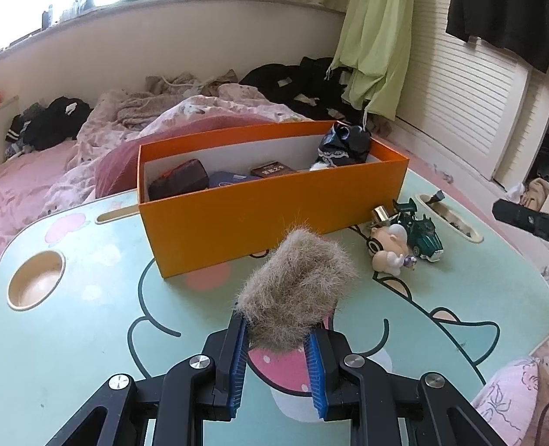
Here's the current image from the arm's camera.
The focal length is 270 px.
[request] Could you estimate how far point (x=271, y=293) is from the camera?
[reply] 11 centimetres
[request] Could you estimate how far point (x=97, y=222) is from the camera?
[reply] 26 centimetres
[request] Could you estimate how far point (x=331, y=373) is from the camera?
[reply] 7 centimetres
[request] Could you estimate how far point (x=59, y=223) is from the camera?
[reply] 26 centimetres
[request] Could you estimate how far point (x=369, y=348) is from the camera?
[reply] 16 centimetres
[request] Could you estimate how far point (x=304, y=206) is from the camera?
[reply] 22 centimetres
